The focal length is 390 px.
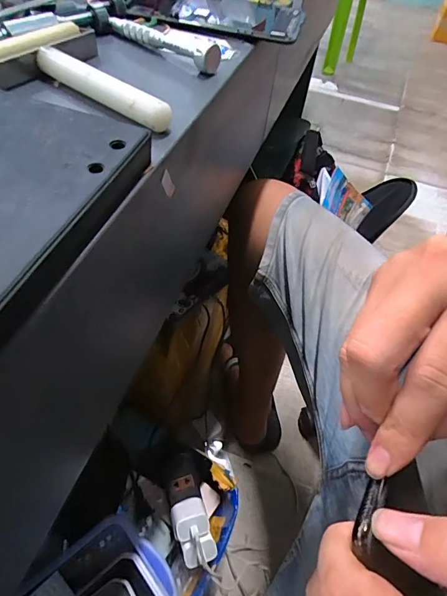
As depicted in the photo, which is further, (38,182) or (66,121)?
(66,121)

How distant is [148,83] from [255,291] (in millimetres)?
311

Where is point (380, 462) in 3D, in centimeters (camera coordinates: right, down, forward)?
(7.1, 7.5, 17.7)

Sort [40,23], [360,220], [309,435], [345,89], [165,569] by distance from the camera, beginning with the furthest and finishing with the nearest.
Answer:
[345,89] → [360,220] → [309,435] → [165,569] → [40,23]

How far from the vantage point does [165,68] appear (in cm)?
27.0

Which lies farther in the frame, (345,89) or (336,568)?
(345,89)

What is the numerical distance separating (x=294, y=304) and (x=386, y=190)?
2.304 feet

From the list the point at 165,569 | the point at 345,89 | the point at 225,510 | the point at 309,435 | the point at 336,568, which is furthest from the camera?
the point at 345,89

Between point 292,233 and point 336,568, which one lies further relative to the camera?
point 292,233

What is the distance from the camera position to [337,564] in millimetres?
157

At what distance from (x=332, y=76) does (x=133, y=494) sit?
210.2 cm

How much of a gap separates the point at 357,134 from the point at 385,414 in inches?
68.02

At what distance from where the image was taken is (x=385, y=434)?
0.580 feet

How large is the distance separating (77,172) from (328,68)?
2151 mm

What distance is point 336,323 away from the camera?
43.8cm

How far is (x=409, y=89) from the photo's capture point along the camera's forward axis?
181.4 cm

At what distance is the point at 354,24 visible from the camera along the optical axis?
1.930m

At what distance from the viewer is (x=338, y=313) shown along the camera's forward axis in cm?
44.1

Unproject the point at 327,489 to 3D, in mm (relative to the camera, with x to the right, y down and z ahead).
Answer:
(96, 177, 360)

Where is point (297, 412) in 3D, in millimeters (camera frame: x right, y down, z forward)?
(170, 261, 889)

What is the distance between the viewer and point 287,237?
0.498 m

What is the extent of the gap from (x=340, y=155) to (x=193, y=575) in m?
1.442

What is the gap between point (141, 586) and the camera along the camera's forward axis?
45.0cm
